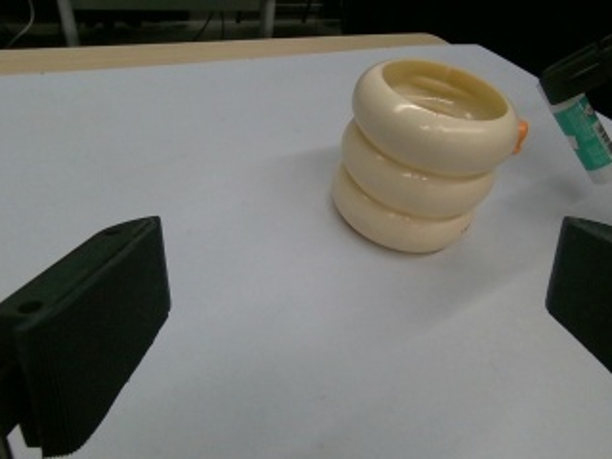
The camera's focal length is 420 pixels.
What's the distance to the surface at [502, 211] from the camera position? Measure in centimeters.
Roughly 33.3 centimeters from the viewpoint.
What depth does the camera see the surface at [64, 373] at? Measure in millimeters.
The camera is 62 millimeters from the surface at [64, 373].
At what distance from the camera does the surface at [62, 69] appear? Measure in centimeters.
It's 42.2 centimeters away.
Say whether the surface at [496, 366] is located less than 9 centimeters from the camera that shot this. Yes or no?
No
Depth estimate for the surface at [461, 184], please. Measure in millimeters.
Approximately 238 millimeters.
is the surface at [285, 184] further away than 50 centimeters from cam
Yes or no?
No
